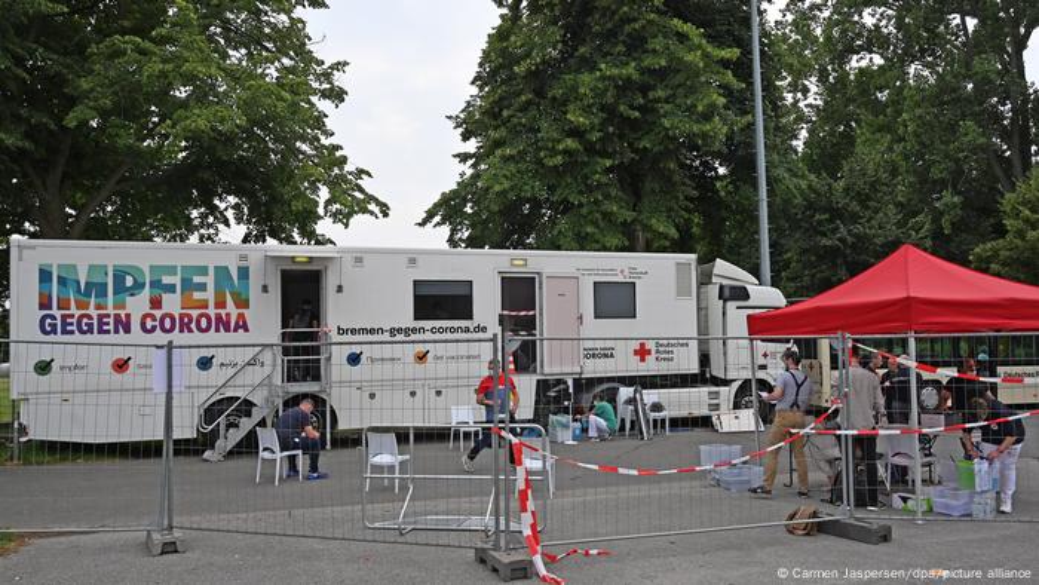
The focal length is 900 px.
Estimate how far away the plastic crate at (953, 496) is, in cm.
871.9
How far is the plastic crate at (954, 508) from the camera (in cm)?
862.5
